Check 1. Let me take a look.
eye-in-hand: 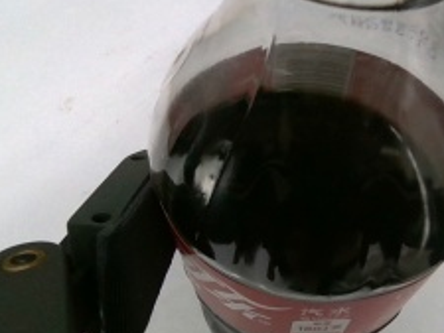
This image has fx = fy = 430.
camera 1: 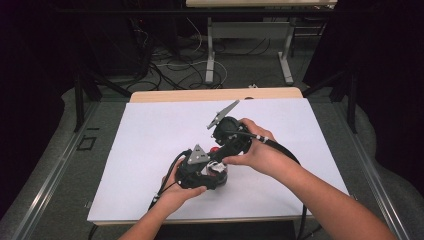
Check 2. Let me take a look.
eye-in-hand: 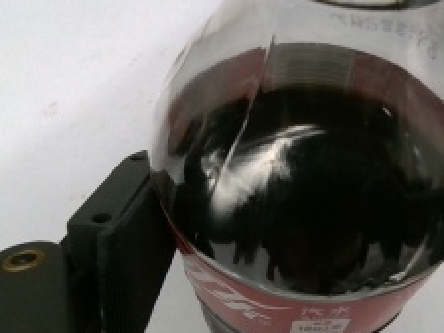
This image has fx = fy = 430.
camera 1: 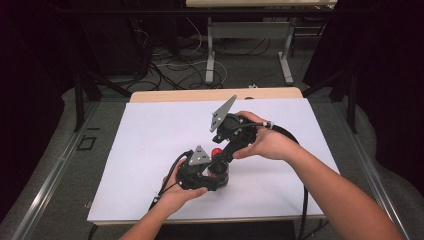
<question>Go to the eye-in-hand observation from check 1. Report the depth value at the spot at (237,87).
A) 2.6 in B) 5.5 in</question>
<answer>A)</answer>
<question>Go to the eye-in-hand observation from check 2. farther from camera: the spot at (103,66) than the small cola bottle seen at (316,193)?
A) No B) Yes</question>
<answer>B)</answer>
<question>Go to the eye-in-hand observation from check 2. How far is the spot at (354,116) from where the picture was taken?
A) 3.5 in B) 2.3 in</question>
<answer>B)</answer>
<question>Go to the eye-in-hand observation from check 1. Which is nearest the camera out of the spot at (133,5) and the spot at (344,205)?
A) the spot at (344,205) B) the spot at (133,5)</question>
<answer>A)</answer>
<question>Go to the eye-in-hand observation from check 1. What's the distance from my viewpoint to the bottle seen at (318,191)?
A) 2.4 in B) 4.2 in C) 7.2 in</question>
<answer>A)</answer>
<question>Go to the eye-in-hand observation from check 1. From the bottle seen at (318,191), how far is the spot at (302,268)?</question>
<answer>0.5 in</answer>
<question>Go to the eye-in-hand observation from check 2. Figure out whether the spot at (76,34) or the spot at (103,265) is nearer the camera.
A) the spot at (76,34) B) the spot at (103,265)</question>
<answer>B)</answer>
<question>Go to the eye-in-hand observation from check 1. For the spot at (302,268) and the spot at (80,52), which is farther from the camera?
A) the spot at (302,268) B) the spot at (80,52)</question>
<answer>B)</answer>
